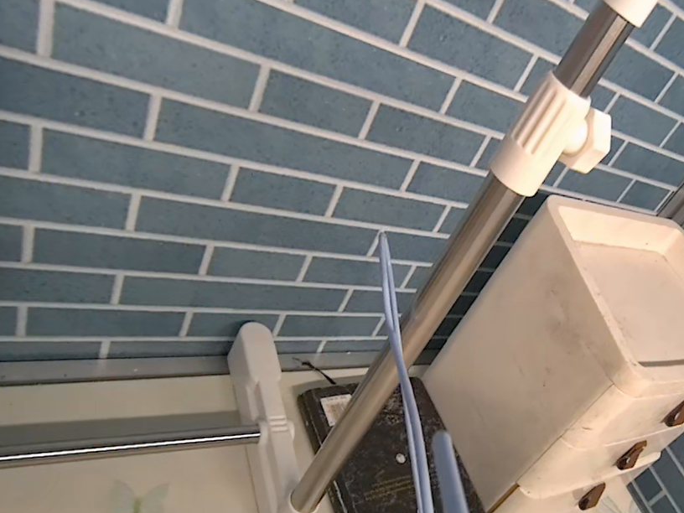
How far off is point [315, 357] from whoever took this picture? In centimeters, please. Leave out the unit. 67.5
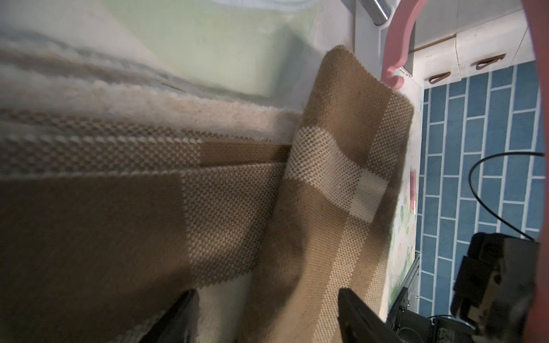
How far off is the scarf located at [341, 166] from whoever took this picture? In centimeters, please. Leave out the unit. 12.0
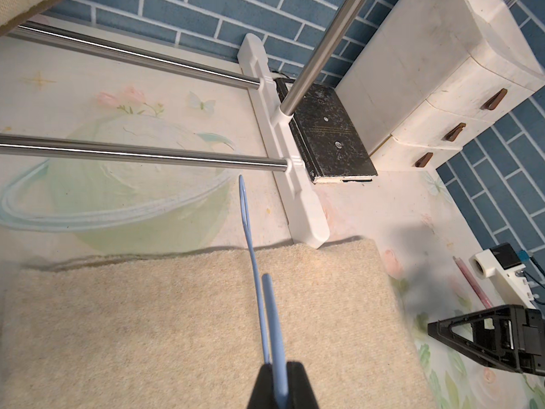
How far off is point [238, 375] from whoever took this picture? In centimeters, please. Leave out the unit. 27.0
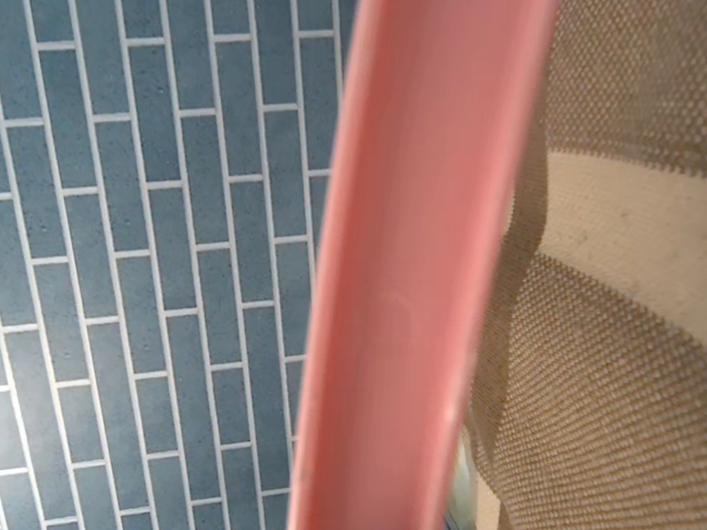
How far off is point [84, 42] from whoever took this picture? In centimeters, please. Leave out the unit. 51.6
